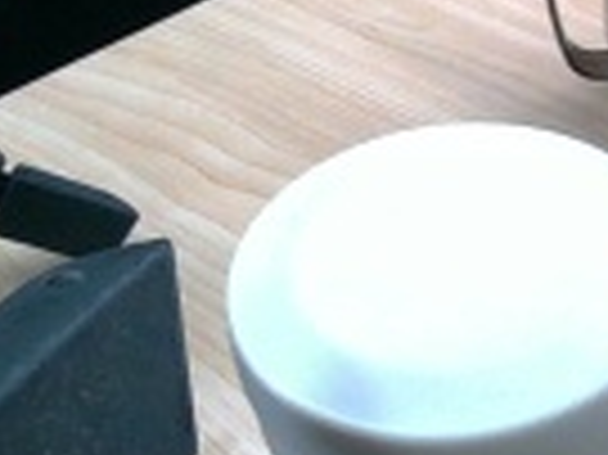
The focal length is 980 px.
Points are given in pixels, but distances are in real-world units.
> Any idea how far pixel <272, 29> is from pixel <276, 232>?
0.330 m.
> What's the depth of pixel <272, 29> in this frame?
0.437 m.
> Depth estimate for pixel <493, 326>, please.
0.101 m.
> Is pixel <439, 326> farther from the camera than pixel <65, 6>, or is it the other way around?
Pixel <65, 6>.
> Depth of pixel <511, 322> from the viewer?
0.100 m.
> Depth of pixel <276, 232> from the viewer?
0.119 m.
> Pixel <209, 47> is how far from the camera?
0.434 m.
